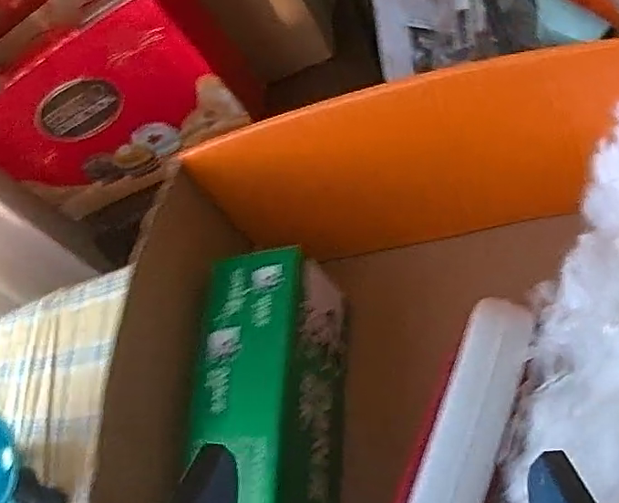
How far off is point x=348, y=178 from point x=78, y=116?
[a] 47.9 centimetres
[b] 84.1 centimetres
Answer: [a]
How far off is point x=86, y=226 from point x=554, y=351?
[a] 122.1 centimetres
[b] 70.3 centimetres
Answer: [b]
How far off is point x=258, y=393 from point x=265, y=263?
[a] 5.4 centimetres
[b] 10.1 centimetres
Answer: [a]
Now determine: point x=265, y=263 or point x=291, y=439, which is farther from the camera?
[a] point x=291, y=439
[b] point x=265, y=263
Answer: [b]
